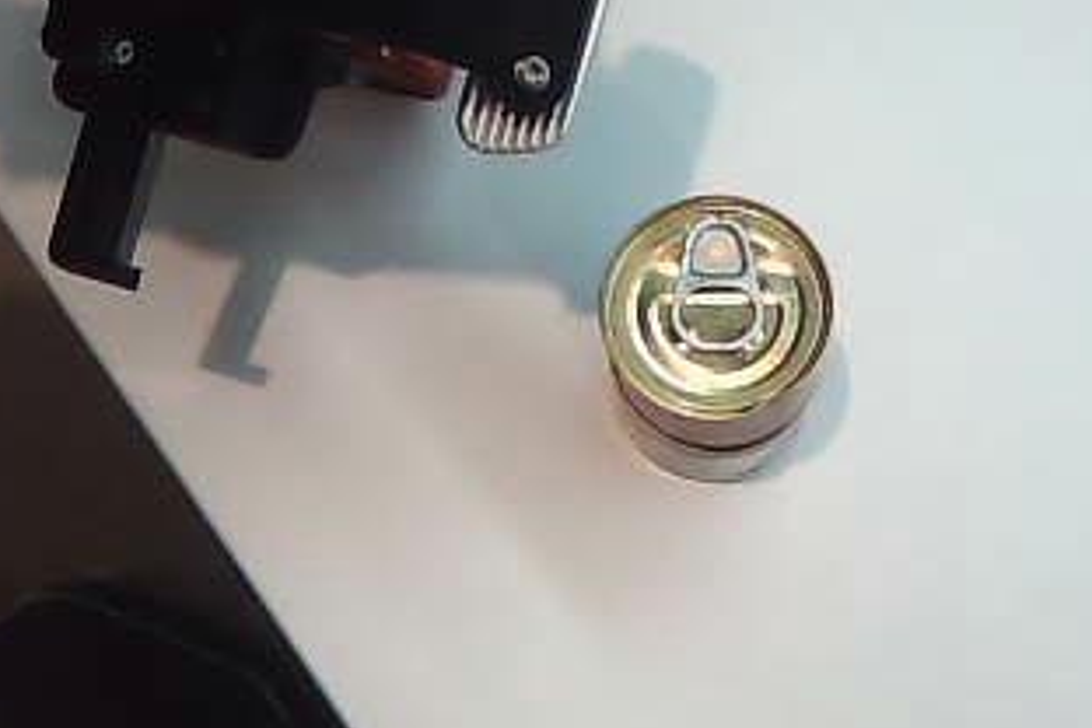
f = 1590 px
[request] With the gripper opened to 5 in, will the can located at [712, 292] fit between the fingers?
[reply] Yes
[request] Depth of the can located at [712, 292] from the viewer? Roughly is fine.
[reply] 37 cm
